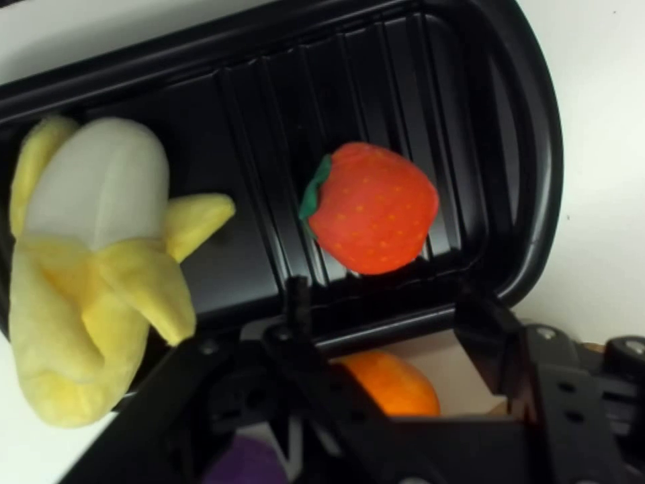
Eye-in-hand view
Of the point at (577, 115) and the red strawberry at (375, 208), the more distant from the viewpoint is the point at (577, 115).
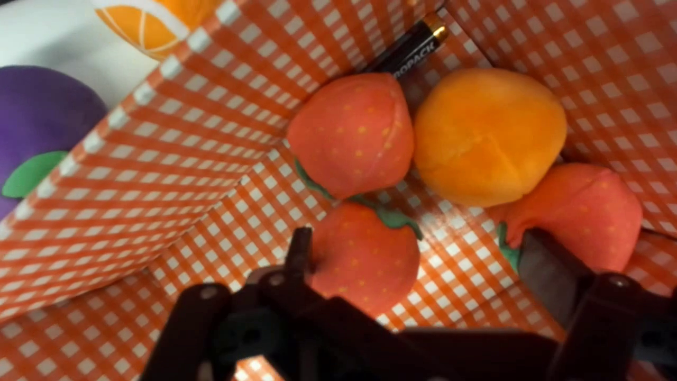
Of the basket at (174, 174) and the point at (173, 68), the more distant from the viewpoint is the basket at (174, 174).
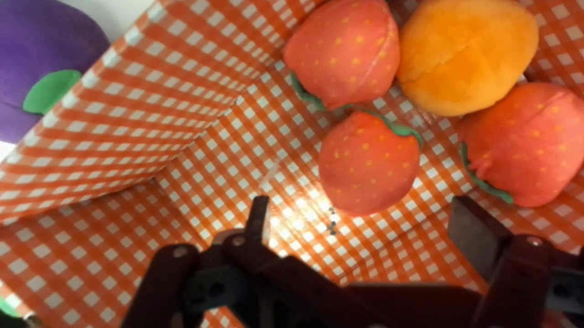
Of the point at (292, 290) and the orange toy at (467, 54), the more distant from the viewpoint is the orange toy at (467, 54).
